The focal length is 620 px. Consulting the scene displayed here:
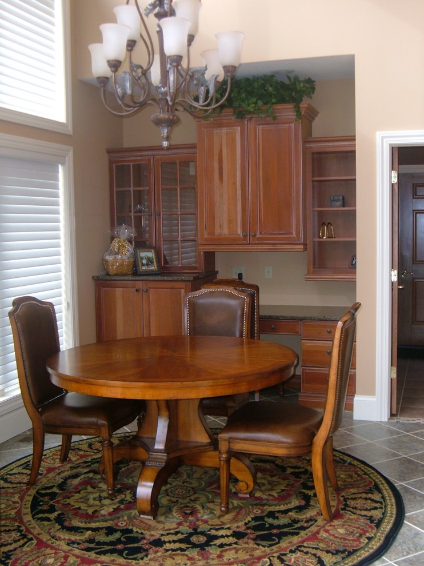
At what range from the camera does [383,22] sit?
4.28 metres

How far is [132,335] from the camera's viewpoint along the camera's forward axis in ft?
17.0

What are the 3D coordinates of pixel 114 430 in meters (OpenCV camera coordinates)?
(-0.51, 0.77, 3.24)

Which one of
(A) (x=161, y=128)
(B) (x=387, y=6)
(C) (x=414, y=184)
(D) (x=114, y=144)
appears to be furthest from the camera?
(C) (x=414, y=184)

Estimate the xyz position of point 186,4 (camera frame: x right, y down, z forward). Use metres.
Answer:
(-0.13, -1.37, 3.06)

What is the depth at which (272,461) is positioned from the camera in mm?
3709

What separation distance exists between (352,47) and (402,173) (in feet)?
9.29

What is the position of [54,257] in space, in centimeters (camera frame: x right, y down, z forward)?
(-118, -19, 468)

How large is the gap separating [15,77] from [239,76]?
1.69m

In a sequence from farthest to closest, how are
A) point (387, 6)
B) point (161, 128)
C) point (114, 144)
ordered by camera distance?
1. point (114, 144)
2. point (387, 6)
3. point (161, 128)

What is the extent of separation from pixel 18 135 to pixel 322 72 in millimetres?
2368

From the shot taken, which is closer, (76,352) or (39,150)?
(76,352)

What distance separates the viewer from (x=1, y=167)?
405 cm

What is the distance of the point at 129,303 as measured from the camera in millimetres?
5145

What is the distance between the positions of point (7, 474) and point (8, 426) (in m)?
0.64

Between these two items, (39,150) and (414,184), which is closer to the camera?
(39,150)

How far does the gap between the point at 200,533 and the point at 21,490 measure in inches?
42.6

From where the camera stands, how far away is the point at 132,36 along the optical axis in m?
3.11

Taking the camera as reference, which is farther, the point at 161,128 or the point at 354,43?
the point at 354,43

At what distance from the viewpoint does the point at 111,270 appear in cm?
519

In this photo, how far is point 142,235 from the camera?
17.9 ft

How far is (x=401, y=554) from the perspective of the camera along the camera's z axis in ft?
8.66

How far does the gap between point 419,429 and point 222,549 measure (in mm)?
2131
